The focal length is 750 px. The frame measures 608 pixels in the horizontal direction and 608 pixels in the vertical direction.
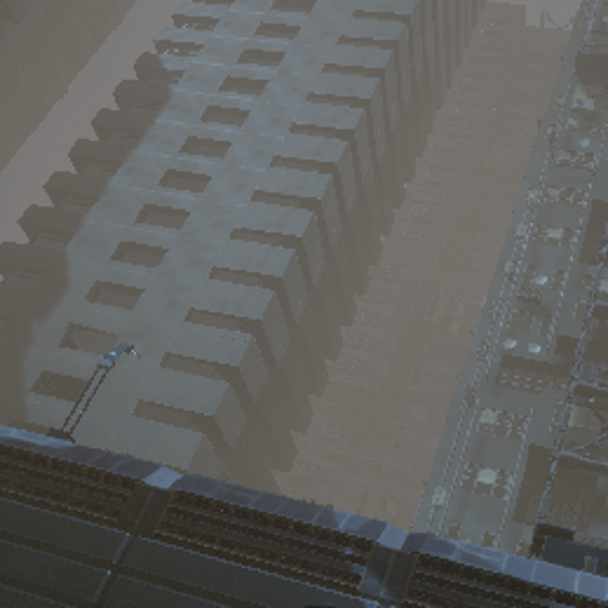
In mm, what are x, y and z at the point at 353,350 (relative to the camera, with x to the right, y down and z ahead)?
(5051, 5092, 74541)

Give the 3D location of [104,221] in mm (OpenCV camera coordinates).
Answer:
(-11192, -4141, 46345)

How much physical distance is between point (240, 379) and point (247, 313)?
138 inches

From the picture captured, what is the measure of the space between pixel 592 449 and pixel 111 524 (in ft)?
67.0

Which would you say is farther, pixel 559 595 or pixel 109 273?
pixel 109 273

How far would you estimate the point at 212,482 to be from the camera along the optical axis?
18.2 metres

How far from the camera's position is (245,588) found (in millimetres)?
15368

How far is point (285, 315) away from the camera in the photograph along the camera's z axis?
43765 millimetres

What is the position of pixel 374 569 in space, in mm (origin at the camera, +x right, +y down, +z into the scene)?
(1523, 5778, 15447)

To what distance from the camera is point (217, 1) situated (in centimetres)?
6073

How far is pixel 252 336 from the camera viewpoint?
38.8m

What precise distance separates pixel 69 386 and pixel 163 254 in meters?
9.57

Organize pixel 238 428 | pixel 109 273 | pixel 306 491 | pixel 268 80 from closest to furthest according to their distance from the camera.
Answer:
pixel 238 428 < pixel 109 273 < pixel 268 80 < pixel 306 491

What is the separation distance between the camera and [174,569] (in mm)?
15968

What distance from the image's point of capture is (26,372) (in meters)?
40.0

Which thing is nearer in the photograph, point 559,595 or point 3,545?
point 559,595

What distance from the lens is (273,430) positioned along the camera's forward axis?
43180mm

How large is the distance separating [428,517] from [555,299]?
41.5 feet

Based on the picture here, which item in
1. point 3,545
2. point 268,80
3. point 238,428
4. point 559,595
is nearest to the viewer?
point 559,595

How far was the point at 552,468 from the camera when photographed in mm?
28276

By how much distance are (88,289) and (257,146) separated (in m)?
13.6

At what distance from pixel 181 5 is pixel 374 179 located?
61.5 feet

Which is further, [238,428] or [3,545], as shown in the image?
[238,428]
